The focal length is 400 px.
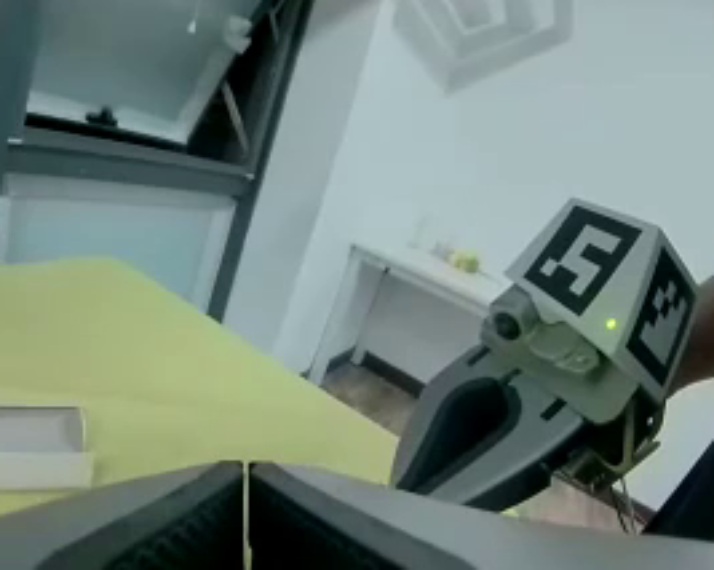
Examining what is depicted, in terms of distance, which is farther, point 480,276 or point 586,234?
point 480,276

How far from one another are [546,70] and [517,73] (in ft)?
0.466

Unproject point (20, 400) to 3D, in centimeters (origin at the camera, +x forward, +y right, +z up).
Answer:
(28.0, -30.0, -11.4)

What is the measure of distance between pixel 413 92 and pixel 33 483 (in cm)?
176.1

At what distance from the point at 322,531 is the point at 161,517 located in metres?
0.032

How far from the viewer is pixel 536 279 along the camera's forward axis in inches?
8.88

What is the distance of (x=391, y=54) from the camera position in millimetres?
1299

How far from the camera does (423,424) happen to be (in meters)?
0.238

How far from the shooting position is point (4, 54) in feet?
1.634

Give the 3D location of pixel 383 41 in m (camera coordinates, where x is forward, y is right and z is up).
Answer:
(1.197, 0.118, 0.771)

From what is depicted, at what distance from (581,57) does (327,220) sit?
1526 mm

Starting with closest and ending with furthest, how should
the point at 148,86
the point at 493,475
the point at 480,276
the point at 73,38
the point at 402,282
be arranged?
the point at 493,475 < the point at 73,38 < the point at 148,86 < the point at 480,276 < the point at 402,282

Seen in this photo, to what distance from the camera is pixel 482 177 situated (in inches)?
79.24

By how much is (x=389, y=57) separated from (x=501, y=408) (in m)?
1.340

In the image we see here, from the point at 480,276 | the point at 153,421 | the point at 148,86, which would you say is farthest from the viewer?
the point at 480,276

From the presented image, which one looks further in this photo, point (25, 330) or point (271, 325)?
point (271, 325)

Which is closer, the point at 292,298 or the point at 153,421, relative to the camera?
the point at 153,421

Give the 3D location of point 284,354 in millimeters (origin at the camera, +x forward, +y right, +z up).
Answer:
(1518, -268, -268)

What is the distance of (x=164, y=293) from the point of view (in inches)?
24.93

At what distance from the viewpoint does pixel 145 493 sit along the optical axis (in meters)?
0.076

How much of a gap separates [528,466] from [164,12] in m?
1.358

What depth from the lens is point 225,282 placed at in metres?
1.445

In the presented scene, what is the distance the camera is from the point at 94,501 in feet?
0.222
